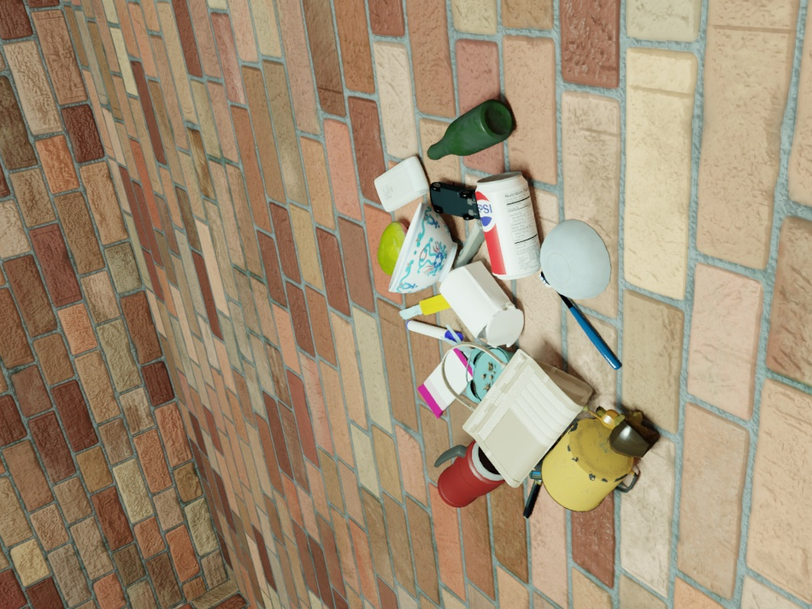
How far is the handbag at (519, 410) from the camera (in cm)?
111.3
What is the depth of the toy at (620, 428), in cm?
102.4
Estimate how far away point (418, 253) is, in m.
1.163
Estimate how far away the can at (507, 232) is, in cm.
104.5
